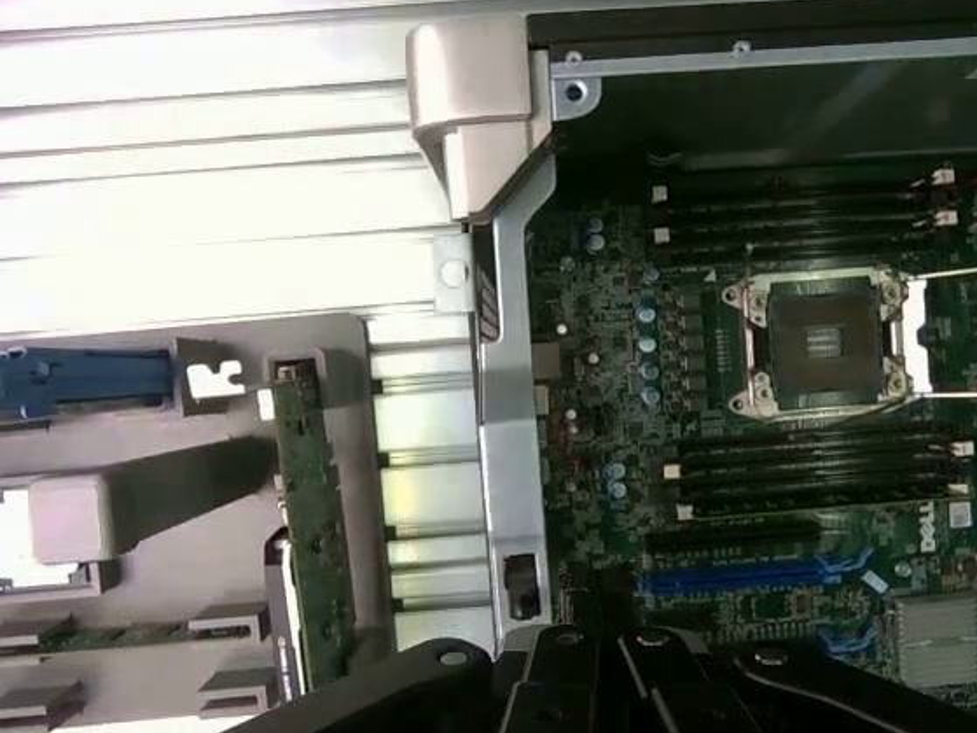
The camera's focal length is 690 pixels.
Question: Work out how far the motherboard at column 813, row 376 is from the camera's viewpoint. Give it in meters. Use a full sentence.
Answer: In camera coordinates, the motherboard at column 813, row 376 has a depth of 0.354 meters.

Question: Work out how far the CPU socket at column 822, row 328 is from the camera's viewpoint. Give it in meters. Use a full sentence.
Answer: In camera coordinates, the CPU socket at column 822, row 328 has a depth of 0.353 meters.

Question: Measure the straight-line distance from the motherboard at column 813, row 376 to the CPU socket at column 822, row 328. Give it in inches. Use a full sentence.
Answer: The Euclidean distance from the motherboard at column 813, row 376 to the CPU socket at column 822, row 328 measures 1.0 inches.

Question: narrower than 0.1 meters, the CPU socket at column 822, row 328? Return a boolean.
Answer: True

